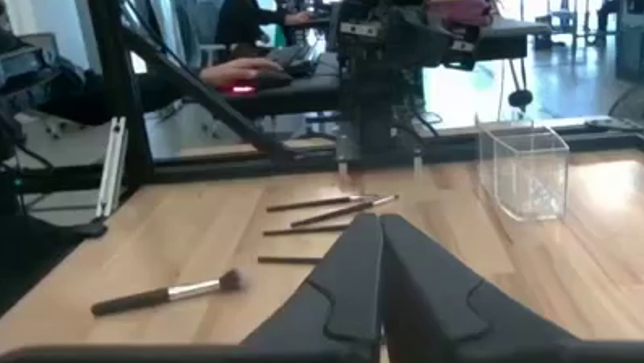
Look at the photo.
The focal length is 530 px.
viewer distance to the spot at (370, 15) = 23.8 inches
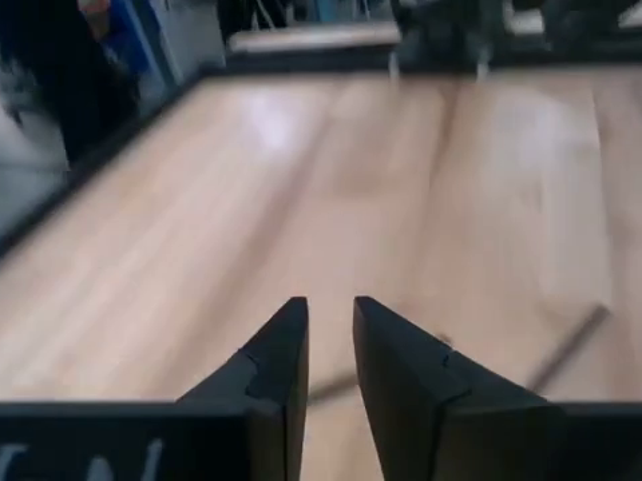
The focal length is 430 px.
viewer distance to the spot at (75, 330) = 13.1 inches
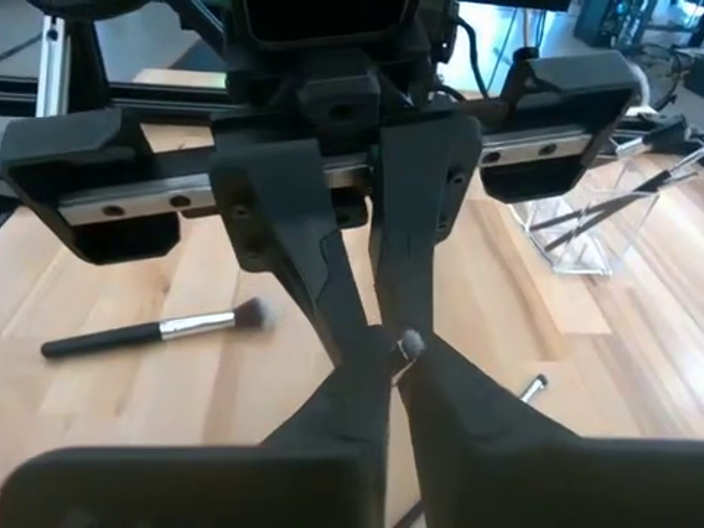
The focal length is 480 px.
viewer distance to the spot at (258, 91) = 5.7 inches
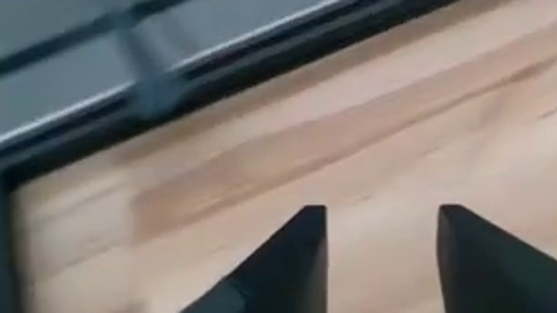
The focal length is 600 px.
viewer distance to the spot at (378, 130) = 12.4 inches
